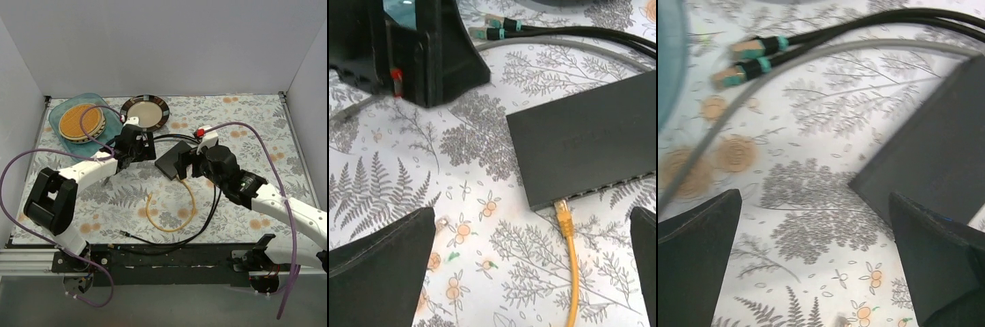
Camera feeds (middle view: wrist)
1. Tell me how far into the scene the network switch at pixel (600, 137) sits, measured from the camera. Roughly is fine. Say it as you would aloud.
Thirty-three centimetres
2. Measure the sideways offset of the network switch at pixel (600, 137) from the jaws. Roughly is fine. Say it as you would aloud.
Right by six centimetres
3. hmm, the switch port at pixel (558, 200)... left of my hand or right?
Right
